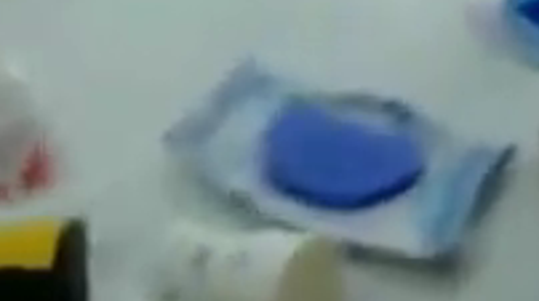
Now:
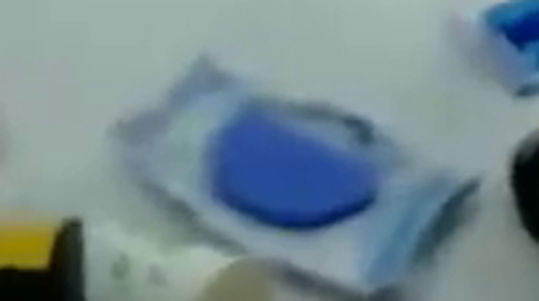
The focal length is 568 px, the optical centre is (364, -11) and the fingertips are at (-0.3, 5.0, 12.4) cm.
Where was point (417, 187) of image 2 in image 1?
[458, 160]
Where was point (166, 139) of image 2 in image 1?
[218, 139]
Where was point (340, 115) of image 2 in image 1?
[378, 102]
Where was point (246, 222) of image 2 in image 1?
[304, 207]
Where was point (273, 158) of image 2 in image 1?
[323, 145]
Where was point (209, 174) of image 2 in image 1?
[263, 167]
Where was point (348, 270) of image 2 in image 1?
[406, 240]
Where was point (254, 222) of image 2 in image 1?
[311, 206]
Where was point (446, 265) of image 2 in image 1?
[493, 227]
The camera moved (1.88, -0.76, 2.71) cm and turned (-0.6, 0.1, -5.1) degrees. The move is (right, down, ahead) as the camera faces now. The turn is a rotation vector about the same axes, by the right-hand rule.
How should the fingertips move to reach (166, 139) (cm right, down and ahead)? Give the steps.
Same point in image 1: (218, 139)
Lens distortion: too large to triangulate
Estimated depth ≈ 34.2 cm
Right of the camera ≈ -12.8 cm
Down from the camera ≈ 9.7 cm
From the fingertips = (right, down, depth) - fingertips = (-12.8, 9.7, 34.2) - (-0.3, 5.0, 12.4) = (-12.5, 4.7, 21.8) cm
Between the fingers? no
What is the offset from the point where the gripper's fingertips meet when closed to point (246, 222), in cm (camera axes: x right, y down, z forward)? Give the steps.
Same point in image 1: (304, 207)
Lens distortion: too large to triangulate
Estimated depth ≈ 29.7 cm
Right of the camera ≈ -6.7 cm
Down from the camera ≈ 13.2 cm
From the fingertips = (right, down, depth) - fingertips = (-6.7, 13.2, 29.7) - (-0.3, 5.0, 12.4) = (-6.4, 8.2, 17.3) cm
Between the fingers? no
